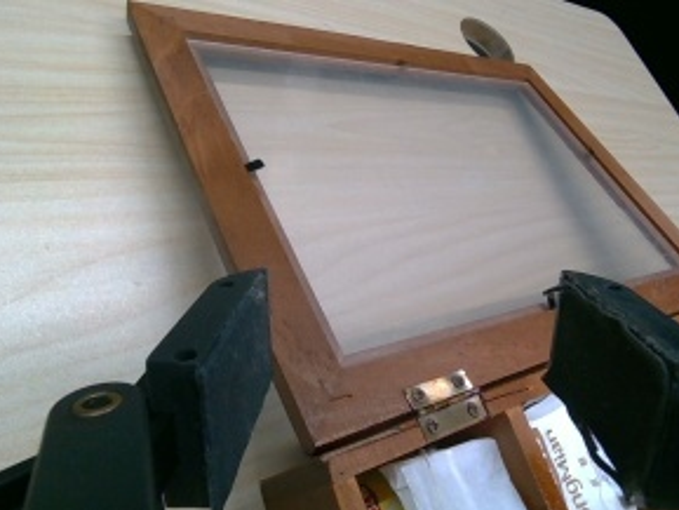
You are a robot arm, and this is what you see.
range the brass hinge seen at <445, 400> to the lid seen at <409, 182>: 14.1 centimetres.
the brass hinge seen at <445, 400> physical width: 1.5 centimetres.
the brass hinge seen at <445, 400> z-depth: 14.7 centimetres.
